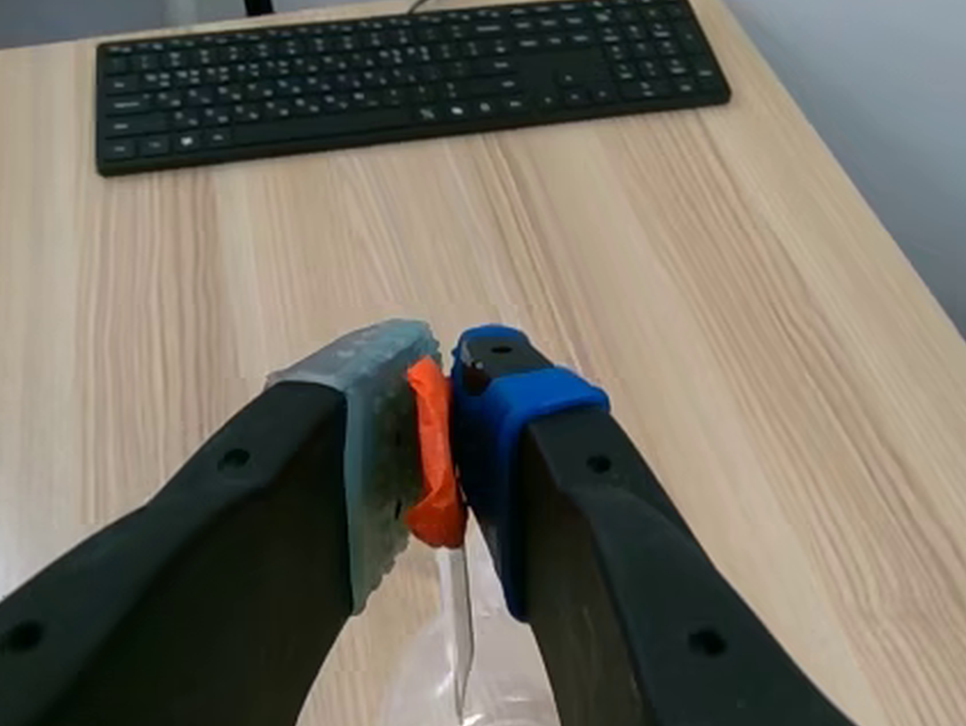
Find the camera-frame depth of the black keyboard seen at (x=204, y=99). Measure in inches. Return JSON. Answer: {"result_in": 22.5}
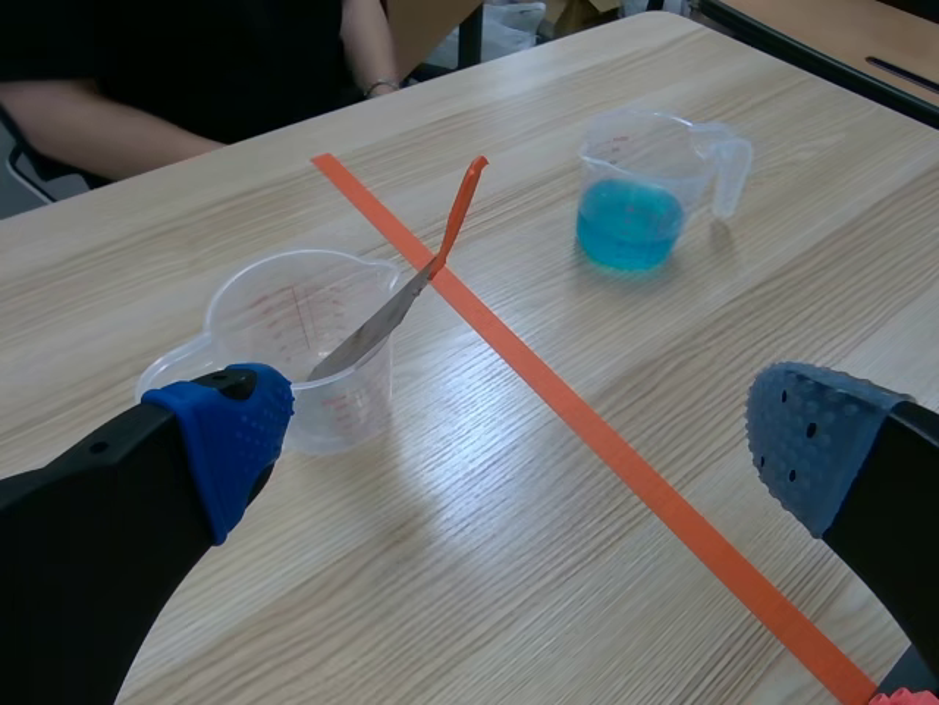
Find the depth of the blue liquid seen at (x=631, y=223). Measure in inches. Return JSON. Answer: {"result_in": 15.8}
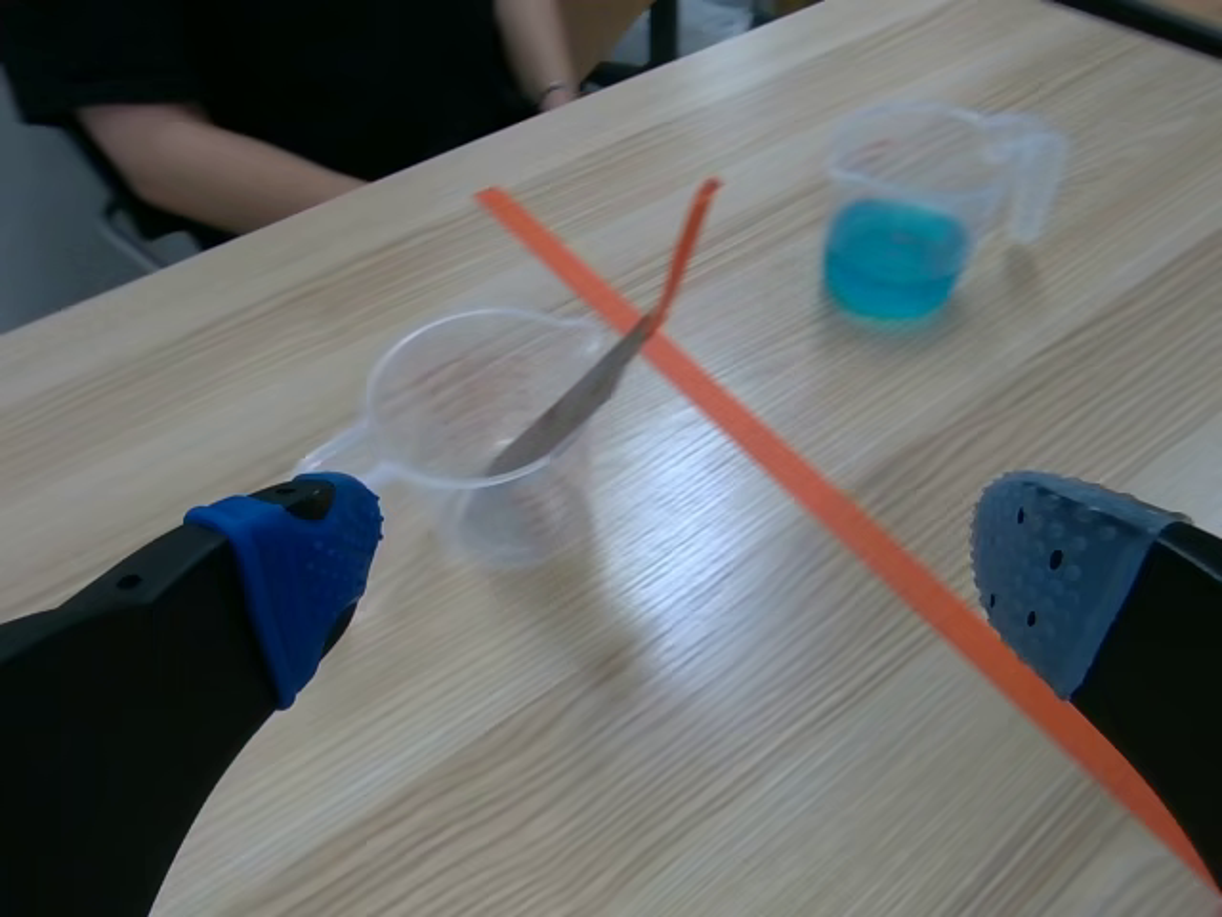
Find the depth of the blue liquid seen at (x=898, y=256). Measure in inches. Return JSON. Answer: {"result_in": 15.5}
